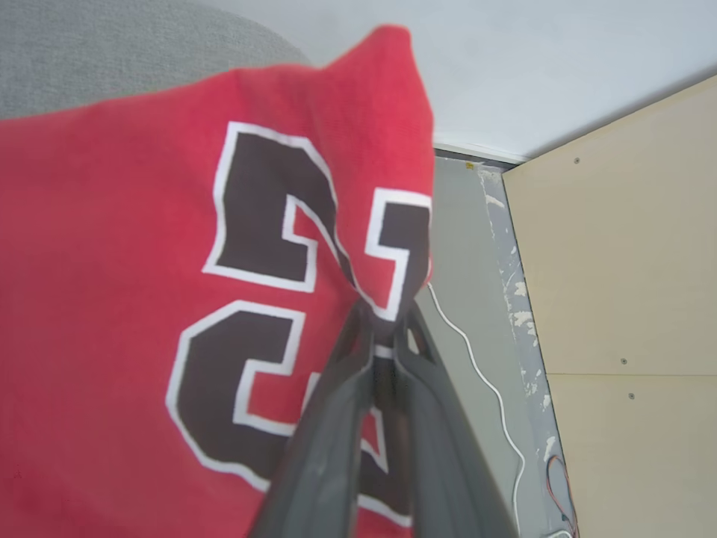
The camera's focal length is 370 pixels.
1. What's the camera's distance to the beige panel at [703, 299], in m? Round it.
Close to 0.54 m.
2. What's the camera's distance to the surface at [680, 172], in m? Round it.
Close to 0.58 m.
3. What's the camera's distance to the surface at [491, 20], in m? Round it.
Close to 0.47 m.
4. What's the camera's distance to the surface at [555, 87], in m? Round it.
Close to 0.59 m.
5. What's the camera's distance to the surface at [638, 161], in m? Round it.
Close to 0.64 m.
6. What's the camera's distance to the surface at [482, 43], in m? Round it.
Close to 0.51 m.
